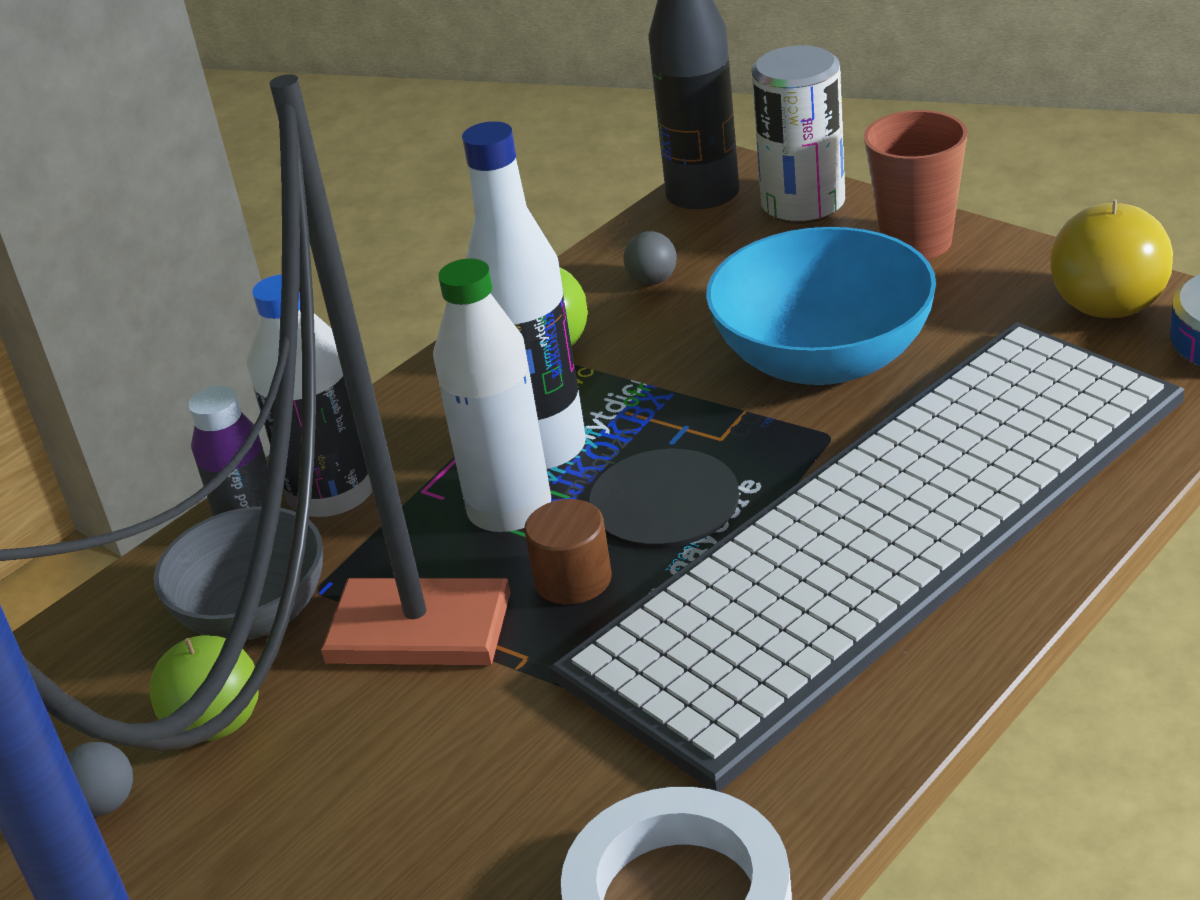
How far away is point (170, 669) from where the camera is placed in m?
0.97

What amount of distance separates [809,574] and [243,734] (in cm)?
33.7

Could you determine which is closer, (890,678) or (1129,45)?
(890,678)

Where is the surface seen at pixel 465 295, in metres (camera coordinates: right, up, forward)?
(-0.078, 0.089, 1.018)

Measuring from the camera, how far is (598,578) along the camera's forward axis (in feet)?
3.42

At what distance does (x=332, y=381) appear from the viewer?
1094mm

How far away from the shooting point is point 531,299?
108.0 cm

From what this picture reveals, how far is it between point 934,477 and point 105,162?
162.9 cm

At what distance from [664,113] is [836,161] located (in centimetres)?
13.8

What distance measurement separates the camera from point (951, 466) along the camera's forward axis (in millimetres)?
1082

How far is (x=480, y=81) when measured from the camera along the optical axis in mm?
3825

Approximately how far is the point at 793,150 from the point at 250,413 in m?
1.59

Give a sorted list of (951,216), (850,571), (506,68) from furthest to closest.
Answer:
(506,68) → (951,216) → (850,571)

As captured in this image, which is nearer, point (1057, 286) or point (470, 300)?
point (470, 300)

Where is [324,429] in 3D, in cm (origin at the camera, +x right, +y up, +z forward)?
(-17.3, 1.3, 110.6)

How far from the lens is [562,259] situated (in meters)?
1.37

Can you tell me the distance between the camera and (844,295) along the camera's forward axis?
1.25 m

